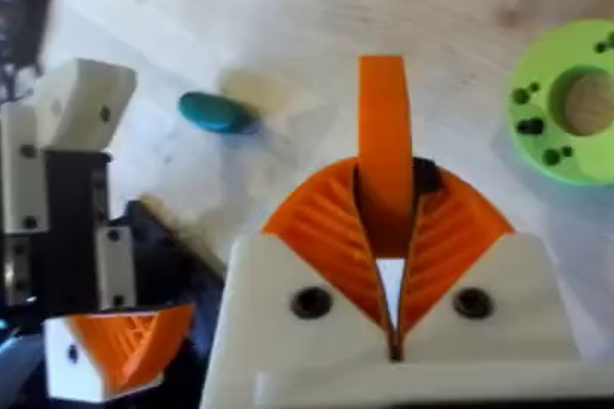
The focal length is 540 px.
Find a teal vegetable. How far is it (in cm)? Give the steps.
Location: (216, 112)
Endpoints: (177, 104), (254, 123)
Size in pixels = sqrt((254 - 177)**2 + (123 - 104)**2) = 79 px
Actual size ~ 7.2 cm
Depth = focal length * actual size / size in pixels = 540 * 7.2 / 79 = 49.2 cm
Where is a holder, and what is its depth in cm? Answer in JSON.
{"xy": [535, 68], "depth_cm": 31.1}
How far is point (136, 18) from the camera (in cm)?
62.0
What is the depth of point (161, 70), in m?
0.577
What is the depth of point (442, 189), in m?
0.183
